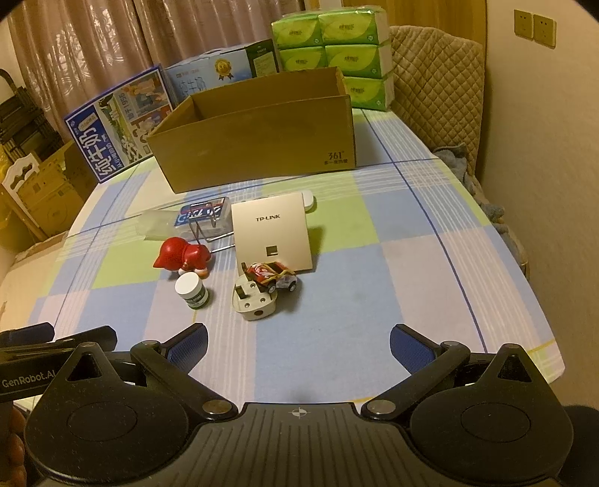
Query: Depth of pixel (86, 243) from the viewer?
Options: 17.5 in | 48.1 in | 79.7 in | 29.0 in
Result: 17.5 in
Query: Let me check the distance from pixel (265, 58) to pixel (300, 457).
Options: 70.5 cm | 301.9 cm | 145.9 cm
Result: 70.5 cm
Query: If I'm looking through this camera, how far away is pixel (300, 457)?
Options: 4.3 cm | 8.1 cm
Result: 4.3 cm
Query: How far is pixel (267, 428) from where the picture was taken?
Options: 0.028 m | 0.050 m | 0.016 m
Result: 0.050 m
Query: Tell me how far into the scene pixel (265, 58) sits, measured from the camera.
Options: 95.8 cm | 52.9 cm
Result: 52.9 cm
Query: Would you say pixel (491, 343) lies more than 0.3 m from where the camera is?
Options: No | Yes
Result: No
